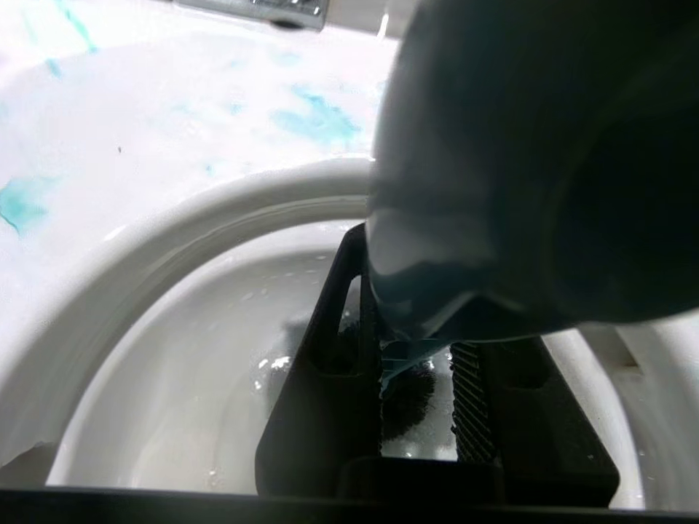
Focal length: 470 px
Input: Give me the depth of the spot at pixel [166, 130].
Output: I'd estimate 181 millimetres.
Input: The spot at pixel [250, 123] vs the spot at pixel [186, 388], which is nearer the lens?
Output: Should be the spot at pixel [250, 123].
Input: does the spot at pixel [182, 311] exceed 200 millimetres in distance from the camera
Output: yes
